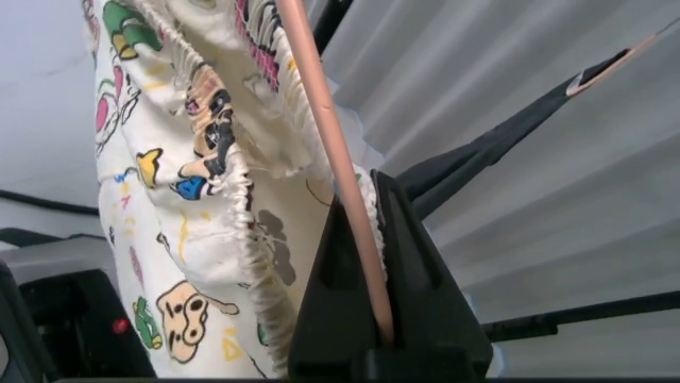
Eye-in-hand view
Compute the depth of pixel (x=543, y=362) in camera coordinates. Report lengths in centimeters.
126cm
Estimate how far pixel (x=422, y=118) lies from pixel (x=49, y=35) in the physical scene. Report lengths in centimeters.
138cm
From the camera's point of view, how much farther is pixel (x=369, y=69) than pixel (x=48, y=126) (centimeters)?
48cm
Estimate the distance from the camera to pixel (x=422, y=118). Report lengths in centimeters.
141cm
Is pixel (x=426, y=96) nearer to the camera than pixel (x=587, y=331), or the other way round?
pixel (x=587, y=331)
Please give distance of pixel (x=369, y=69) from pixel (x=48, y=126). Report lengths in centimeters.
118cm
What's the straight distance from pixel (x=426, y=96) over to pixel (x=587, y=331) (centimeters)?
99cm
